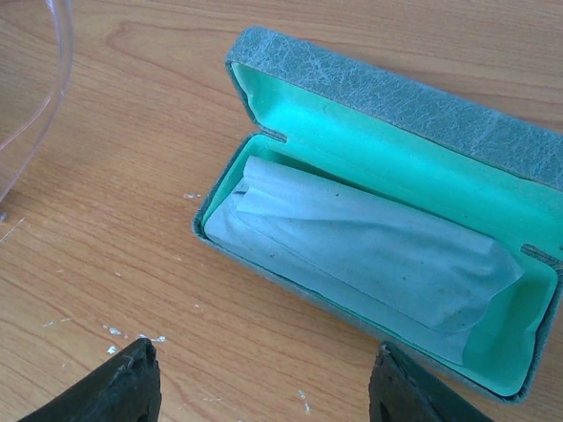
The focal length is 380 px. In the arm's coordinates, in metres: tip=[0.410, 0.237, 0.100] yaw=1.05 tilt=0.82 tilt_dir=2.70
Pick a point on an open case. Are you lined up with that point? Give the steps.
Open case: pixel (384, 105)
Spot straight below the gripper: (281, 356)
Error right in the picture: about 0.040 m
Error up in the picture: about 0.077 m
Picture right, in the arm's axes = (cos(yaw), sin(yaw)) = (cos(1.05), sin(1.05)) = (0.498, 0.867)
Picture up, in the arm's axes = (-sin(yaw), cos(yaw)) = (-0.867, 0.498)
Move = error right * picture right + error up * picture up = 0.040 * (0.498, 0.867) + 0.077 * (-0.867, 0.498) = (-0.047, 0.073) m
Target = tip + move = (0.410, 0.237) + (-0.047, 0.073) = (0.363, 0.310) m
Distance to move = sqrt((-0.047)^2 + 0.073^2) = 0.087 m
Lined up (within 0.02 m)? 0.087 >= 0.02, so no
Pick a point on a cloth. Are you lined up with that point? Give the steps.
Cloth: pixel (364, 248)
Spot straight below the gripper: (281, 356)
Error right in the picture: about 0.043 m
Error up in the picture: about 0.050 m
Picture right, in the arm's axes = (cos(yaw), sin(yaw)) = (cos(1.05), sin(1.05)) = (0.498, 0.867)
Picture up, in the arm's axes = (-sin(yaw), cos(yaw)) = (-0.867, 0.498)
Move = error right * picture right + error up * picture up = 0.043 * (0.498, 0.867) + 0.050 * (-0.867, 0.498) = (-0.022, 0.062) m
Target = tip + move = (0.410, 0.237) + (-0.022, 0.062) = (0.388, 0.299) m
Distance to move = sqrt((-0.022)^2 + 0.062^2) = 0.066 m
Lined up (within 0.02 m)? 0.066 >= 0.02, so no
